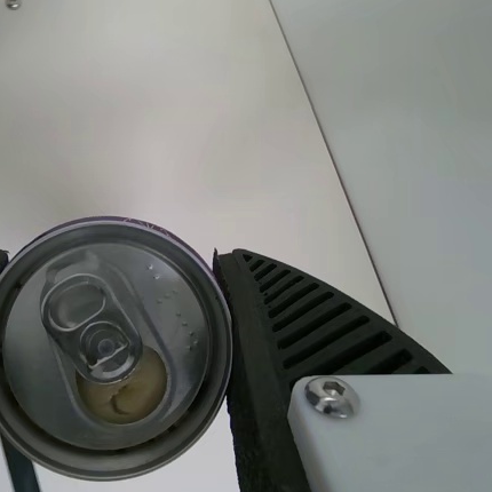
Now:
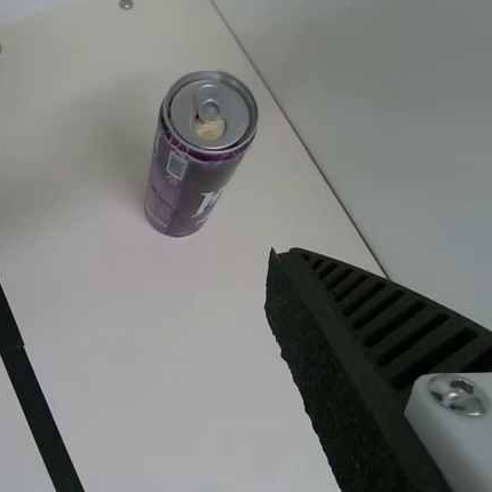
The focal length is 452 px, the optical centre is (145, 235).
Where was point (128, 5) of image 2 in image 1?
out of view
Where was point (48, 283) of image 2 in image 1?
hidden
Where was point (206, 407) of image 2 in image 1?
hidden
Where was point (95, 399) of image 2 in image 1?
hidden
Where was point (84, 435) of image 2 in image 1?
hidden
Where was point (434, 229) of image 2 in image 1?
[455, 289]
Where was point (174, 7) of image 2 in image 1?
out of view
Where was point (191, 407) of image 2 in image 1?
hidden
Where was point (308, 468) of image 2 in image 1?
out of view
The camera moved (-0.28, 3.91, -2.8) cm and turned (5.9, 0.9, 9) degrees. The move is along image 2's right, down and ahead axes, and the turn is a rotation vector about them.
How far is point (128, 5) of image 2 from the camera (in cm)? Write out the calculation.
Match in image 1: out of view, so can't triangulate
Estimated depth ≈ 45.3 cm
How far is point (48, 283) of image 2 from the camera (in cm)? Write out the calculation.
Match in image 1: hidden, so can't triangulate
Estimated depth ≈ 36.8 cm
